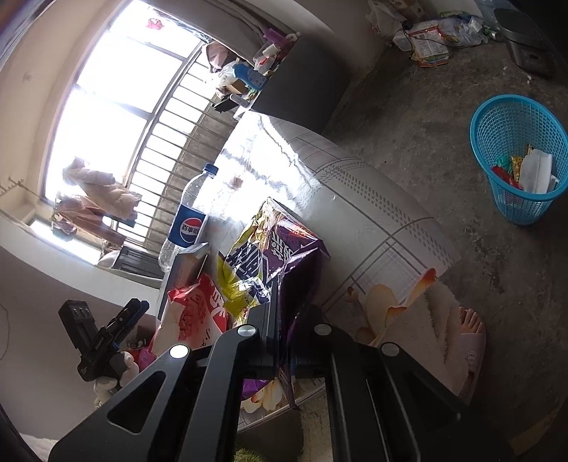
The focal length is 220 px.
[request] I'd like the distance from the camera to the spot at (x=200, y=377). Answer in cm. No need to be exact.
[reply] 6 centimeters.
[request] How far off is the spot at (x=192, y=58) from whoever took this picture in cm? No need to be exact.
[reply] 158 centimeters.
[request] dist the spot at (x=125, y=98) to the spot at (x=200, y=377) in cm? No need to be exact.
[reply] 286 centimeters.
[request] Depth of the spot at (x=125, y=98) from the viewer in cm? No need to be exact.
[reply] 164 centimeters.
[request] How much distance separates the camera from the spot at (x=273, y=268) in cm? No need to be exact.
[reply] 15 centimeters.
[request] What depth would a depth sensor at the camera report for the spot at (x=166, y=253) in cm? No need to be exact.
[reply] 40 centimeters.
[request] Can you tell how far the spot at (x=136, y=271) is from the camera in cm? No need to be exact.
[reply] 156 centimeters.
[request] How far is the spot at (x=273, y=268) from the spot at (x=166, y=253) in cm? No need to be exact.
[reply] 34 centimeters.
